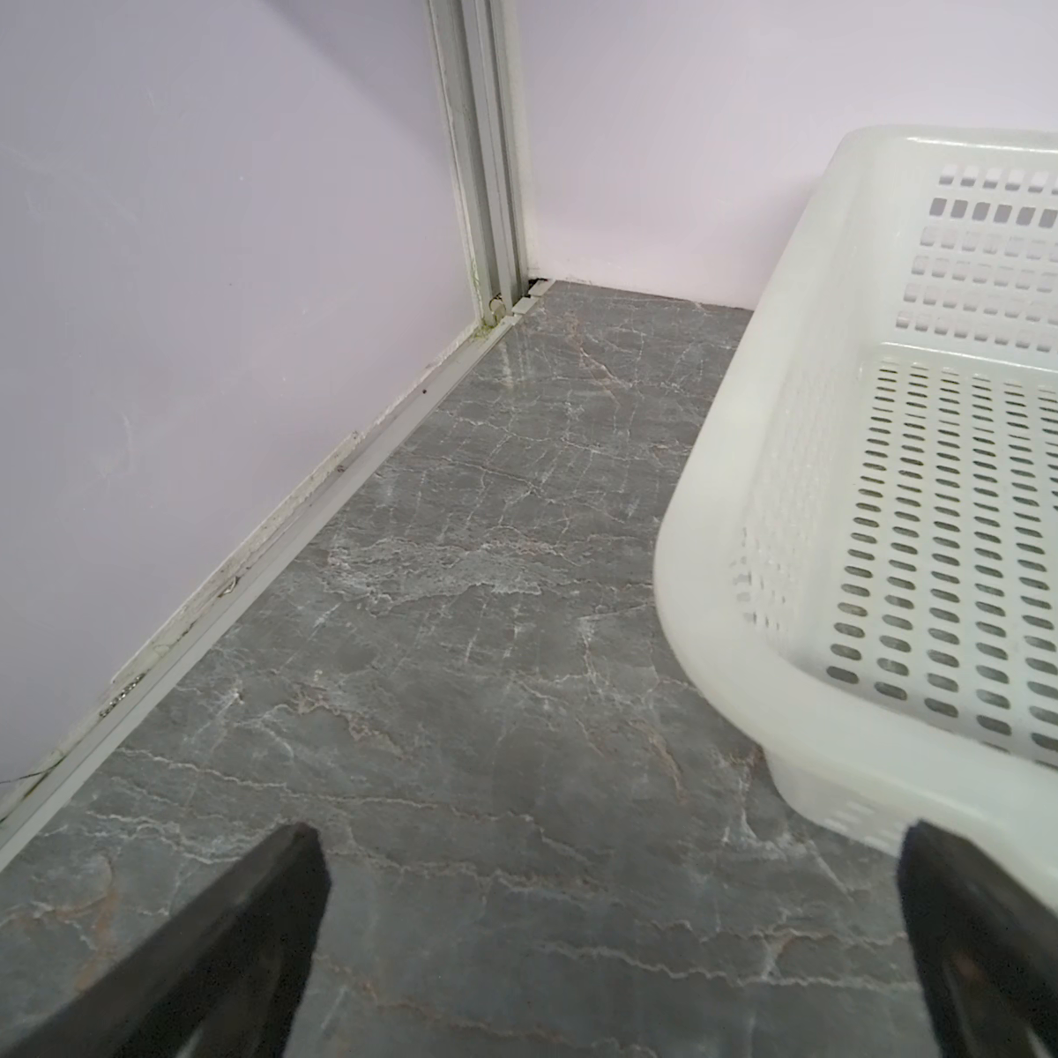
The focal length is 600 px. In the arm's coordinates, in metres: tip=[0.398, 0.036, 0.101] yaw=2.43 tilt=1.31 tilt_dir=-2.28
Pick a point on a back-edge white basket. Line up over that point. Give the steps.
Back-edge white basket: pixel (1046, 548)
Spot straight below the gripper: (602, 1007)
Gap right in the picture ≈ 0.182 m
Gap up in the picture ≈ 0.135 m
Picture right, in the arm's axes = (cos(yaw), sin(yaw)) = (cos(2.43), sin(2.43)) = (-0.757, 0.653)
Picture up, in the arm's axes = (-sin(yaw), cos(yaw)) = (-0.653, -0.757)
Move = gap right · picture right + gap up · picture up = 0.182 · (-0.757, 0.653) + 0.135 · (-0.653, -0.757) = (-0.226, 0.017) m
Goal = tip + move = (0.398, 0.036) + (-0.226, 0.017) = (0.172, 0.053) m
Length of the move = √((-0.226)² + 0.017²) = 0.227 m
Lined up already (within 0.02 m)? 0.227 ≥ 0.02, so no
